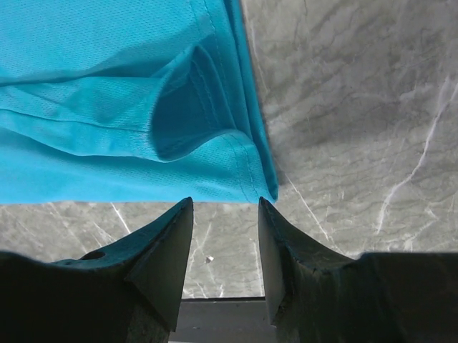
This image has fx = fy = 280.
The teal cloth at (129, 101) is located 69 millimeters from the end effector's fingertips.
